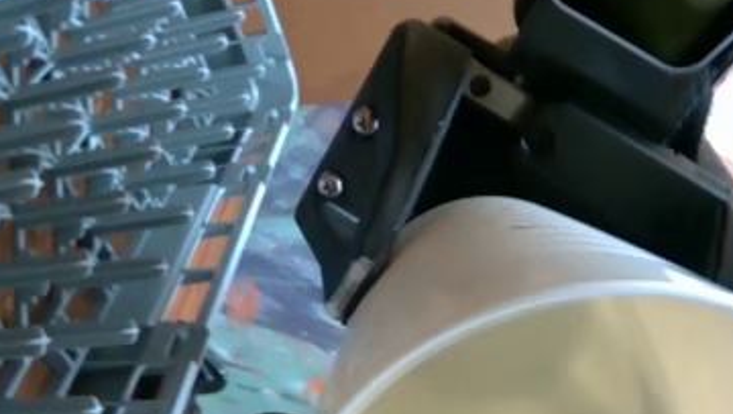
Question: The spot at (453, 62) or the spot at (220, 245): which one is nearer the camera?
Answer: The spot at (453, 62)

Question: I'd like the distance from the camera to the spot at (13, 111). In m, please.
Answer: 0.396 m

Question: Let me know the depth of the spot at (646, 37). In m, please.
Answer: 0.170 m

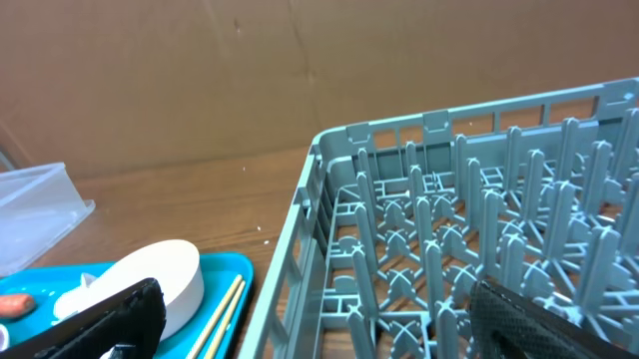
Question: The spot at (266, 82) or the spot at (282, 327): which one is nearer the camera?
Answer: The spot at (282, 327)

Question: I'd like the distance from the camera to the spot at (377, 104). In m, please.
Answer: 0.585 m

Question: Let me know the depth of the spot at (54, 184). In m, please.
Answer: 0.562 m

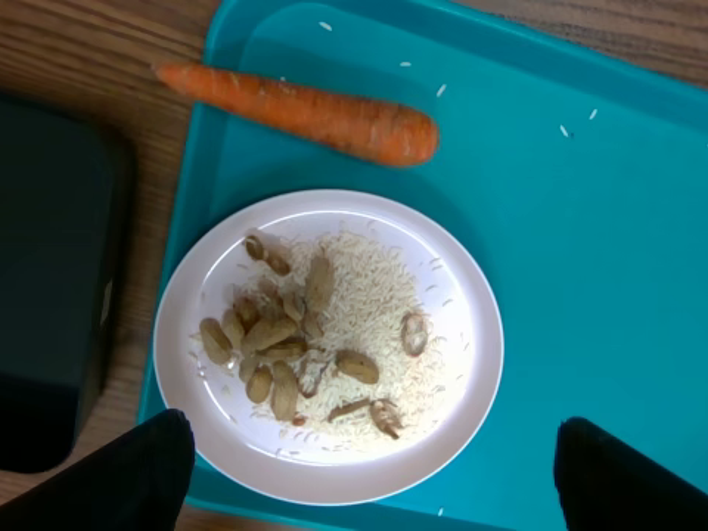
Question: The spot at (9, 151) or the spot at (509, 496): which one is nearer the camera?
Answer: The spot at (9, 151)

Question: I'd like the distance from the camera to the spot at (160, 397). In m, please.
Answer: 0.275 m

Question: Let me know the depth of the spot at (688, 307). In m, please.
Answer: 0.275 m

